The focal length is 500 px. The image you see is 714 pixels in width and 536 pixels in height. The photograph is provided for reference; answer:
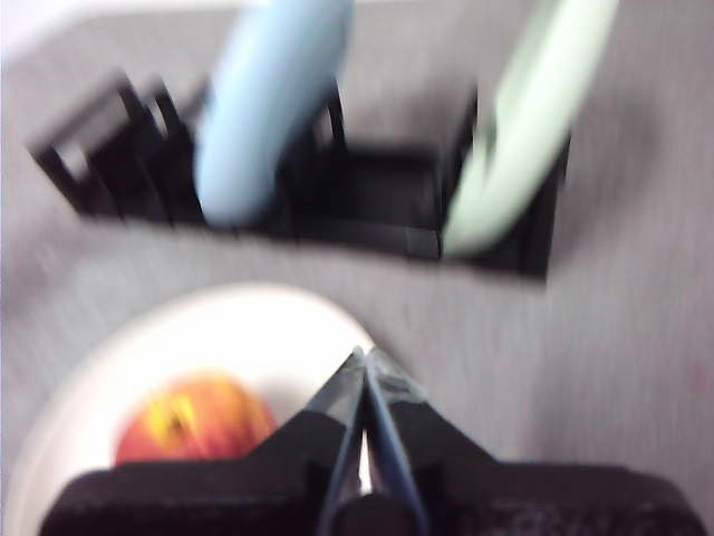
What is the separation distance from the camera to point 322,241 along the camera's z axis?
0.37 metres

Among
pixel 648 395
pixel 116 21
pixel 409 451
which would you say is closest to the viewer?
pixel 409 451

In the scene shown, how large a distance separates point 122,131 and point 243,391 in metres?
0.29

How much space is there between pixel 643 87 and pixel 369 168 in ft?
0.80

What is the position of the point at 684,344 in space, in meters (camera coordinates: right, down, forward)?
(0.175, 0.043, 0.277)

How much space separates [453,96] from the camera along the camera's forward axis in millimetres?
481

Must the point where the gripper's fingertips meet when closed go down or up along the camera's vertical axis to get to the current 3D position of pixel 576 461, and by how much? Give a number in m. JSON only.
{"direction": "down", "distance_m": 0.070}

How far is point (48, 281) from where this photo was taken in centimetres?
40.9

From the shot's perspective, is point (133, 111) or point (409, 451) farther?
point (133, 111)

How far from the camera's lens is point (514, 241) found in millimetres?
309

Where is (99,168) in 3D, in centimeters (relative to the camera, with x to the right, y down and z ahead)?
(-21.6, -8.0, 41.0)

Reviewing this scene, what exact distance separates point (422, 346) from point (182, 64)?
52.6cm

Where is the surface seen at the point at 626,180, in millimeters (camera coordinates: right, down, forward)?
(188, -62, 365)

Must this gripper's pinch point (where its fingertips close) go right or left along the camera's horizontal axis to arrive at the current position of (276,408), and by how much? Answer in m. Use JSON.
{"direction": "left", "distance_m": 0.053}

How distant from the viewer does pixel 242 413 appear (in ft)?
0.75

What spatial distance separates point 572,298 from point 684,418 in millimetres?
86

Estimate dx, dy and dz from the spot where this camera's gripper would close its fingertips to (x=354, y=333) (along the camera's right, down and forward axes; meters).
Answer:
(-0.007, 0.013, 0.159)

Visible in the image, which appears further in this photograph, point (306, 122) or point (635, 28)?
point (635, 28)

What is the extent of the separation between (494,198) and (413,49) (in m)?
0.38

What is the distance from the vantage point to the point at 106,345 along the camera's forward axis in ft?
1.16

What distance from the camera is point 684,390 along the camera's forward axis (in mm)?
261

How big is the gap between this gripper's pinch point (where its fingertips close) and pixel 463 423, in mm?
158

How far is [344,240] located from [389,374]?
0.815 feet

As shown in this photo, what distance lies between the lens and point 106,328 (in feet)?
1.20

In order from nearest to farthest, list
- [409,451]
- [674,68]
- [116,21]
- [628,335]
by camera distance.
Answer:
[409,451] → [628,335] → [674,68] → [116,21]

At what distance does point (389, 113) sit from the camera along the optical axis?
48.3 cm

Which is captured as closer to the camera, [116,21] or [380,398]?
[380,398]
